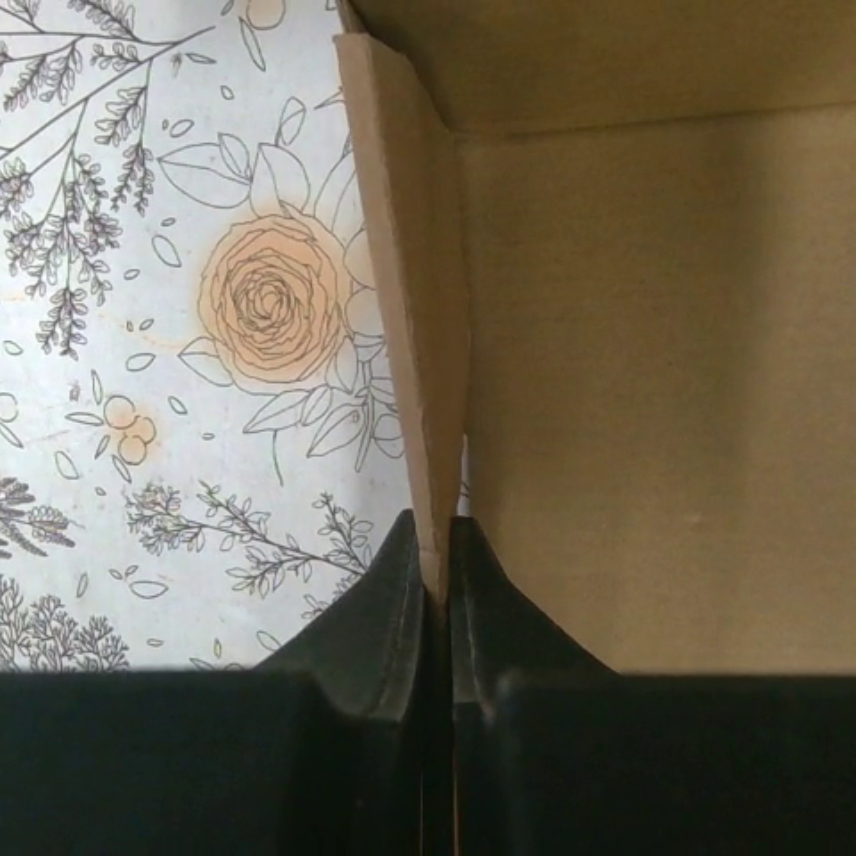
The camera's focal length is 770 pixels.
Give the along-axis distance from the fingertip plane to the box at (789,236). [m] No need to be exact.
0.04m.
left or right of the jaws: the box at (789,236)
Right.
